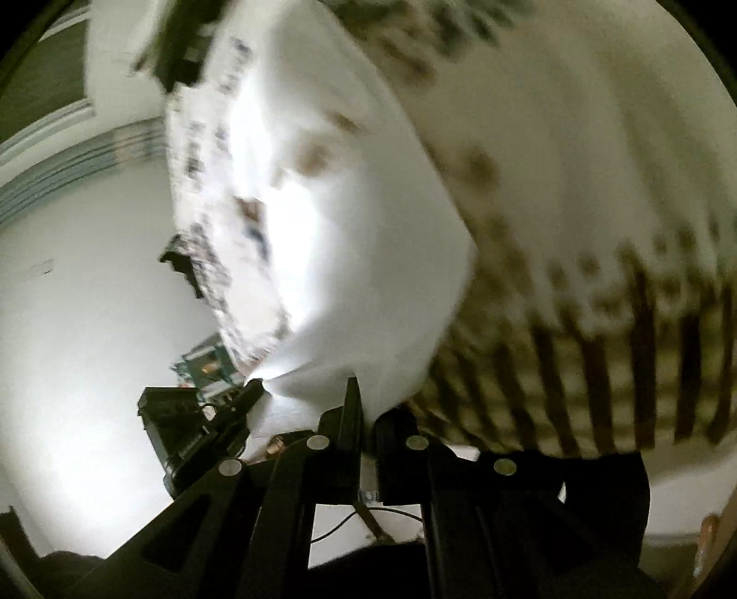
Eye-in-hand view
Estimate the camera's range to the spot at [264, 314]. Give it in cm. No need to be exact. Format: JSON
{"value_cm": 50}
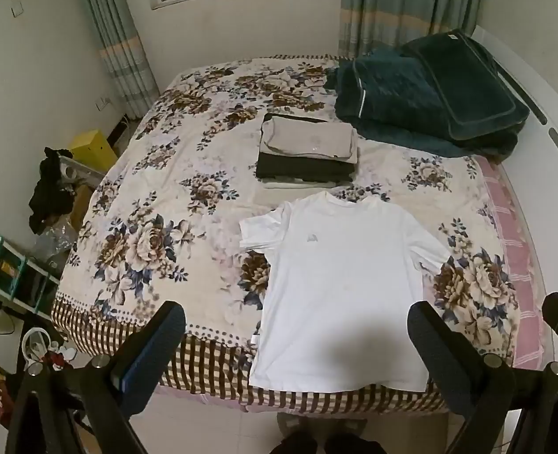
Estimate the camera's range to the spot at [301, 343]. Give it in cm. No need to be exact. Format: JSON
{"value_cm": 63}
